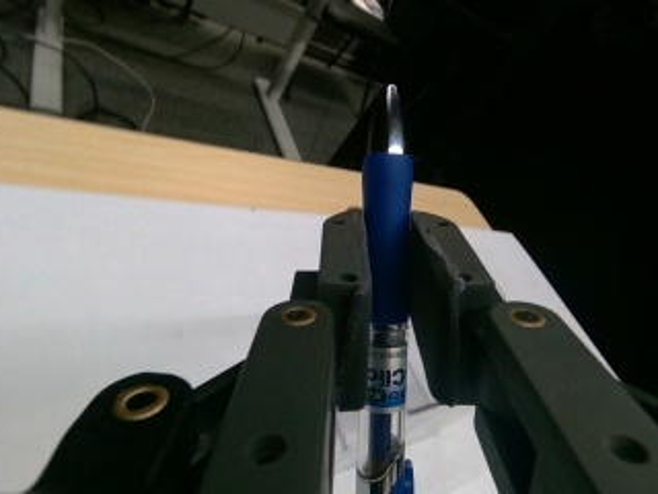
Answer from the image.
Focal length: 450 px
Less than 100cm from the camera: is that where the surface at (227, 73) is?
[1] No
[2] Yes
Answer: 1
Would the blue pen at (389, 258) be more than 6.9cm from the camera in this shot?
[1] Yes
[2] No
Answer: 1
Say the depth of the surface at (617, 297).
[1] 104cm
[2] 63cm
[3] 38cm
Answer: 1
How far would I have to move to get from the surface at (589, 396) to the blue pen at (389, 258) in a straight line?
[1] 2cm
[2] 3cm
[3] 5cm
Answer: 3
